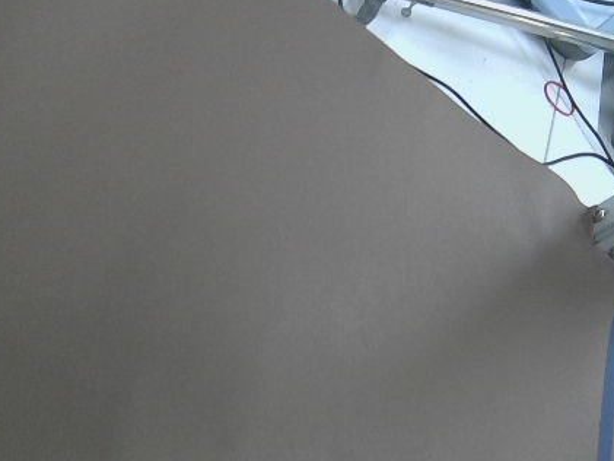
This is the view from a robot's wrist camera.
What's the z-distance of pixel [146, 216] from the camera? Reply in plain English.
Roughly 0.270m from the viewpoint.
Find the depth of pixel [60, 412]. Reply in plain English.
It's 0.220m away.
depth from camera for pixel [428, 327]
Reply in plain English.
0.318m from the camera.
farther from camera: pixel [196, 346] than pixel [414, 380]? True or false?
false
